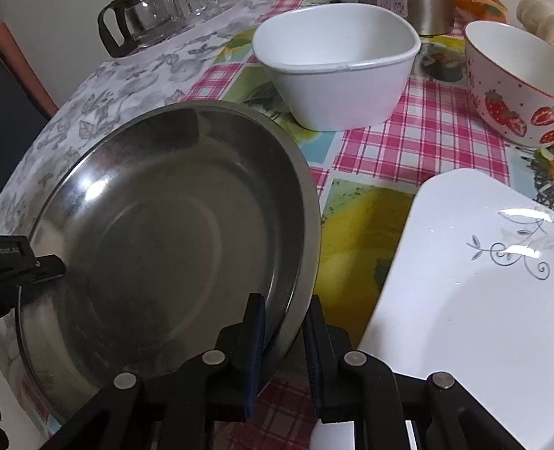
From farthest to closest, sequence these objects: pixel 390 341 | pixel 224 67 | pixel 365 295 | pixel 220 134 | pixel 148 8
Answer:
pixel 148 8
pixel 224 67
pixel 220 134
pixel 365 295
pixel 390 341

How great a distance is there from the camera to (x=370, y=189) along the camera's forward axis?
0.17m

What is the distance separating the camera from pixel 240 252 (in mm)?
162

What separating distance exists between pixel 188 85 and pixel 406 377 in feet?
1.03

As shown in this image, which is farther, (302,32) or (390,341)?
(302,32)

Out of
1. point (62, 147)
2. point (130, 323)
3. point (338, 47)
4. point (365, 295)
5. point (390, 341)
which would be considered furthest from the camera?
point (62, 147)

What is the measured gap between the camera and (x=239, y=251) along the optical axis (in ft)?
0.53

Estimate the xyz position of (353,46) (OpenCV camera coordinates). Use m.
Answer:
(0.064, -0.151, 0.205)

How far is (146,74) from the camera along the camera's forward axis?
12.96 inches

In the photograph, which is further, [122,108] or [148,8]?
[148,8]

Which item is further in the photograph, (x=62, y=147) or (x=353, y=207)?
(x=62, y=147)

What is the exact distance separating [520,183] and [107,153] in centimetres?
30.8

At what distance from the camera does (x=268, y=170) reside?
0.541 ft

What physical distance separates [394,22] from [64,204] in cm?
29.5

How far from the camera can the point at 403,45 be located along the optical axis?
0.16 metres

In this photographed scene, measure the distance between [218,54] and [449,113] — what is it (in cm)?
26.5

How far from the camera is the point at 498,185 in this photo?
11.6 centimetres

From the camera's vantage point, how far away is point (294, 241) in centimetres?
13.9

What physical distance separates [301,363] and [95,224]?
18.7 centimetres

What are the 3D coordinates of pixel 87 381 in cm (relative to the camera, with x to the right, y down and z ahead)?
(-12.1, 9.9, 13.5)

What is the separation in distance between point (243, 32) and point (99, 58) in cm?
75.4

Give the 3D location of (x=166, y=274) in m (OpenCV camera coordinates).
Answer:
(-0.068, 0.030, 0.168)

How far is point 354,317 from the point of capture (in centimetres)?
13.3
